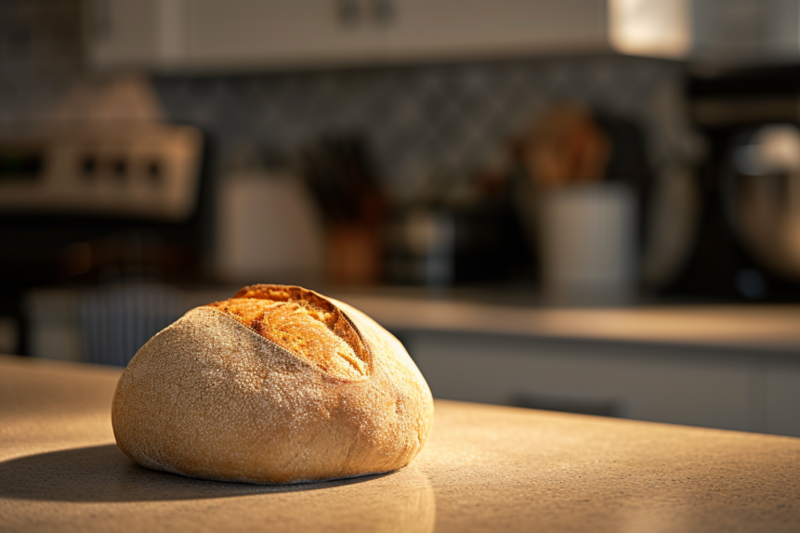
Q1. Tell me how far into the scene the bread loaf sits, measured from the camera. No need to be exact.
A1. 0.9m.

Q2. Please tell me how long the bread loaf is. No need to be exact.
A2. 0.2m.

